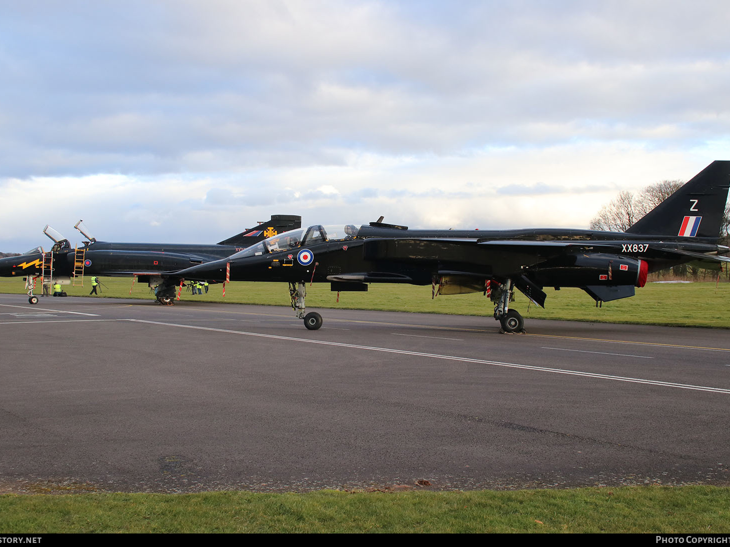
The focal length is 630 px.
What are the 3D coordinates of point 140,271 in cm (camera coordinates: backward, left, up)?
(-3462, 1236, 9)

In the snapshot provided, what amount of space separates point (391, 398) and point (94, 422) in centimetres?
369

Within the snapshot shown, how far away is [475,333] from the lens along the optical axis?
58.3 ft

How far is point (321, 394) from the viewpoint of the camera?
8723mm

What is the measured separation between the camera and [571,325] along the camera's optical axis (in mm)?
21047

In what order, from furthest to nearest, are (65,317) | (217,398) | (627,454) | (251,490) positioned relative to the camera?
(65,317) > (217,398) > (627,454) > (251,490)

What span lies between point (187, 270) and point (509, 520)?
17.3 m

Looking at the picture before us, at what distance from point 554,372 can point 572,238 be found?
398 inches

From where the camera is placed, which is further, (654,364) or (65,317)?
(65,317)

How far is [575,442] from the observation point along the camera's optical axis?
20.7 feet

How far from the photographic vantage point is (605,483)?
5092 millimetres

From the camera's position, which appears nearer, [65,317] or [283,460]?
[283,460]

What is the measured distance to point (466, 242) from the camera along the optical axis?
1809 cm

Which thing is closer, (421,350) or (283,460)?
(283,460)

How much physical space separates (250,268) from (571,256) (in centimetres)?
957

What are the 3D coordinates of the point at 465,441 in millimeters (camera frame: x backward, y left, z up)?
(-6372, -1020, -1711)

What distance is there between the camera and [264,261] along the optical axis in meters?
19.0

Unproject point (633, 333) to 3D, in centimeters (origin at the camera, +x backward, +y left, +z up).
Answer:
(-1823, -785, -176)

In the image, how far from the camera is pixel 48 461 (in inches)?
220

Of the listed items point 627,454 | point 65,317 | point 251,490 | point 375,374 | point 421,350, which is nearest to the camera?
point 251,490

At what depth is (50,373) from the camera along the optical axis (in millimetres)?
10411

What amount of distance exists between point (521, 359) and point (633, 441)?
5894mm

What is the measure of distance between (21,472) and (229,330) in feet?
42.9
